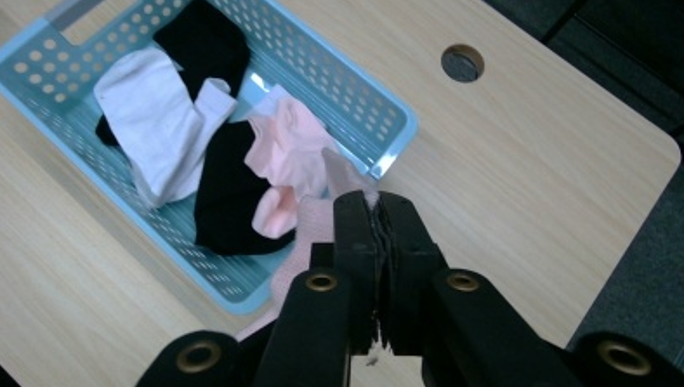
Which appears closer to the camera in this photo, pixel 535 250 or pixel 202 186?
pixel 202 186

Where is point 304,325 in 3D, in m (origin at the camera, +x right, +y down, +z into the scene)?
(-0.006, 0.021, 0.060)

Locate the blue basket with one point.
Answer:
[386,139]

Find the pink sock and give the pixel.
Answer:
(304, 243)

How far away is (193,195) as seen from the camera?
0.360 meters

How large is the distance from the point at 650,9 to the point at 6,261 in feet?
5.860

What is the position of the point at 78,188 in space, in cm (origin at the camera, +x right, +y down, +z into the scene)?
(-25.3, -0.5, 35.7)

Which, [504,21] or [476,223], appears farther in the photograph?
[504,21]

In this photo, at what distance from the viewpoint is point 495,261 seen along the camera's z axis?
0.369m

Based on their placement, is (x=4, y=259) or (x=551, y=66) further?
(x=551, y=66)

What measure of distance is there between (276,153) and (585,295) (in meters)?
0.329

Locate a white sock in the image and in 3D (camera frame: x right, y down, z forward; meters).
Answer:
(164,113), at (-0.168, -0.075, 0.353)

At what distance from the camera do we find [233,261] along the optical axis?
34.8cm

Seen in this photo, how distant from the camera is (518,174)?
394 mm

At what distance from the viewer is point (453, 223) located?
37.6 cm

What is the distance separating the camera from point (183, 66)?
39.1 cm

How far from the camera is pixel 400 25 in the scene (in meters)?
0.431

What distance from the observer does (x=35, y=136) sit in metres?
0.367

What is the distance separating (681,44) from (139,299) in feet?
5.589

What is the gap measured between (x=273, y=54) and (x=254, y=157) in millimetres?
126
